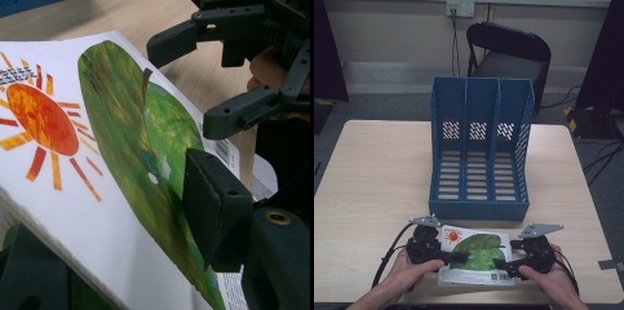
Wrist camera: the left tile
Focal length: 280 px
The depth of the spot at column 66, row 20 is 19.6 cm.
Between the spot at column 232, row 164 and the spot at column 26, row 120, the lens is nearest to the spot at column 26, row 120.
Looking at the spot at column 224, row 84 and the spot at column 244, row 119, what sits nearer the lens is the spot at column 244, row 119.
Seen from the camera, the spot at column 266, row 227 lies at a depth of 7.1 cm.
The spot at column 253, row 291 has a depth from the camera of 7.2 cm.
